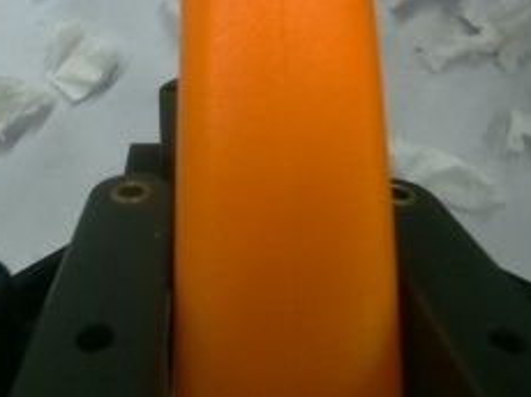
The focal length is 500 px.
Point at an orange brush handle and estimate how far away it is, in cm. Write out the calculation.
Location: (285, 278)
Opposite edges: (178, 166), (386, 166)
Size in the image = 386 - 178 = 208 px
Real size ≈ 3.0 cm
Depth = focal length · real size / size in the image = 500 · 3.0 / 208 = 7.2 cm
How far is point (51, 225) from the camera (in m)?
0.192
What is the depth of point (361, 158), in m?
0.071
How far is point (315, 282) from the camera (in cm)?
6.5
